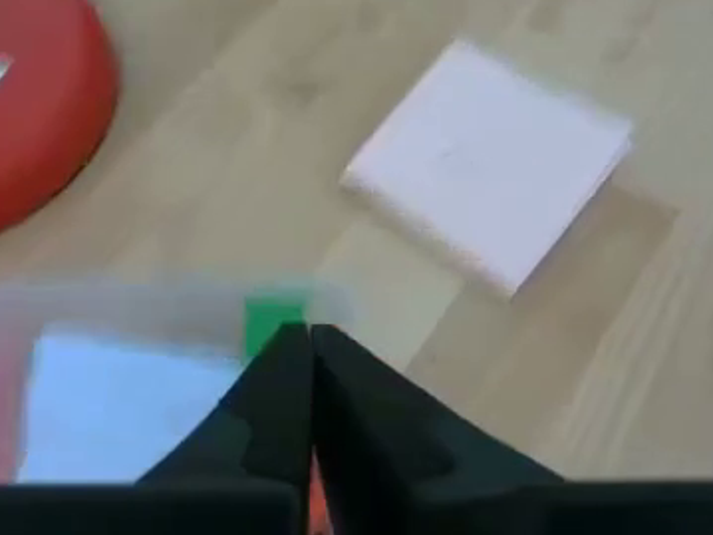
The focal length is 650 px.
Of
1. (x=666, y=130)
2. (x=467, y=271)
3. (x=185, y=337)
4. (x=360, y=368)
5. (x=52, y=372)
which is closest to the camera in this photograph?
(x=360, y=368)

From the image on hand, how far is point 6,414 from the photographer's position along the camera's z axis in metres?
0.20

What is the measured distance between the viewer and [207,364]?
0.616 ft

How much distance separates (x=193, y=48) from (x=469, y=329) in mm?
166

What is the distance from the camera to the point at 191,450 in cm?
6.4

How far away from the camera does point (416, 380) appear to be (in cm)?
22.5

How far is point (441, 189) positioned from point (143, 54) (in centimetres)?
14.4

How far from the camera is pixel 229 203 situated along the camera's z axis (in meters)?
0.25

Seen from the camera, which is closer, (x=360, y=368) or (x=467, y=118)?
(x=360, y=368)

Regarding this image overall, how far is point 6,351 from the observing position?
0.20m

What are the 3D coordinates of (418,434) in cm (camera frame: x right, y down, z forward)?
(0.6, 1.7, 7.0)

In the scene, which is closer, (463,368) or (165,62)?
(463,368)

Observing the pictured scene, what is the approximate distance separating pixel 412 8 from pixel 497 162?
89mm

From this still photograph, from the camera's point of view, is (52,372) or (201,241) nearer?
(52,372)

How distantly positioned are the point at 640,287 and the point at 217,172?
0.523 ft

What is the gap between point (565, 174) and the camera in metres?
0.25

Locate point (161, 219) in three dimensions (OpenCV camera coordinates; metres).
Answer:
(-0.076, -0.018, 0.242)

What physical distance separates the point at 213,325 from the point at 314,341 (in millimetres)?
123

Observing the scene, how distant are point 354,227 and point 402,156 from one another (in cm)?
3.2

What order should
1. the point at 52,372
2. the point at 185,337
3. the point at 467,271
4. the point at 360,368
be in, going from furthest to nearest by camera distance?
the point at 467,271 → the point at 185,337 → the point at 52,372 → the point at 360,368

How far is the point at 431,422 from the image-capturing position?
0.07 metres

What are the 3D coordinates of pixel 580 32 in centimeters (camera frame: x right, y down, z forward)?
(9.3, -9.9, 28.5)

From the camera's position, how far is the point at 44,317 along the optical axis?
0.20 meters
